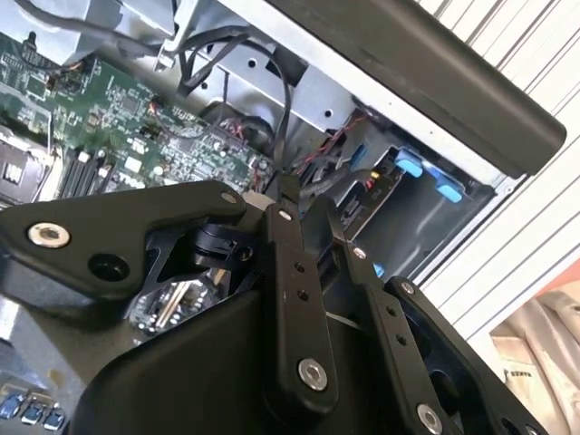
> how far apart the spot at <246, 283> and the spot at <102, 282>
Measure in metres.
0.046
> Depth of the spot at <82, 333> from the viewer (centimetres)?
6.4
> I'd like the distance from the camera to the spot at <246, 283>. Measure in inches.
4.1
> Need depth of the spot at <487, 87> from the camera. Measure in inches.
7.0
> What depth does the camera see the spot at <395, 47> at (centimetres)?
16.6
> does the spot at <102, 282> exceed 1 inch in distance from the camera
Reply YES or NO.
YES
